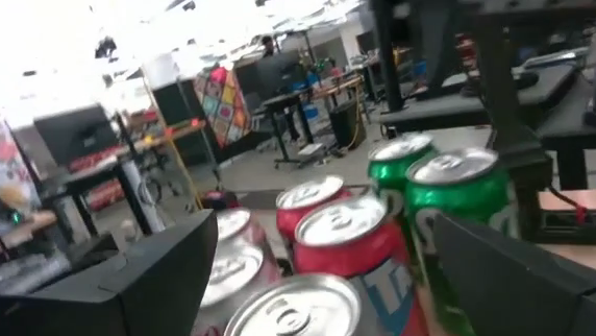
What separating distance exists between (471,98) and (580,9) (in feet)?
2.691

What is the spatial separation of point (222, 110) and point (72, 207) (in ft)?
9.360

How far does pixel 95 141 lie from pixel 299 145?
2.522 metres

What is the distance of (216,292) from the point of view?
0.163 meters

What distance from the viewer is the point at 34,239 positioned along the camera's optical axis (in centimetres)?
241.7

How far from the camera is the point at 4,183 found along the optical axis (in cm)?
314.0

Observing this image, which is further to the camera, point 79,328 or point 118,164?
point 118,164

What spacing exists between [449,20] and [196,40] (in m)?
5.506

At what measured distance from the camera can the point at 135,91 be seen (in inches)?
193.22

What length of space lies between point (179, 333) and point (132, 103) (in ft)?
17.982

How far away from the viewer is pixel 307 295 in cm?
14.2

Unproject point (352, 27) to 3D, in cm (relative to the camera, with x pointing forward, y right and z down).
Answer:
(527.9, 85.7, -220.1)

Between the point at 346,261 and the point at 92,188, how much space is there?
133.96 inches

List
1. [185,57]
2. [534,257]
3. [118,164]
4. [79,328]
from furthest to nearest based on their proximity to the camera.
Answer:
1. [185,57]
2. [118,164]
3. [534,257]
4. [79,328]

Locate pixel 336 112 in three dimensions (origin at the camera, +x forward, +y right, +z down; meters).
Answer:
(4.280, 0.480, -0.706)

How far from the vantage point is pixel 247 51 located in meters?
5.190

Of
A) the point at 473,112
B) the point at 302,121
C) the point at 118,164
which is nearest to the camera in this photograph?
the point at 473,112

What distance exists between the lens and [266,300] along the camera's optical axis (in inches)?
5.69

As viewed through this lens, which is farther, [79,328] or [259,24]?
[259,24]

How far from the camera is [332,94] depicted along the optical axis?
15.302 feet

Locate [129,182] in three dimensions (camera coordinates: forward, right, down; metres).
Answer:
(3.156, -1.585, 0.132)

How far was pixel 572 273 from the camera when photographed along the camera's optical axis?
0.066 meters

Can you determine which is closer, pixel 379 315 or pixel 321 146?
pixel 379 315
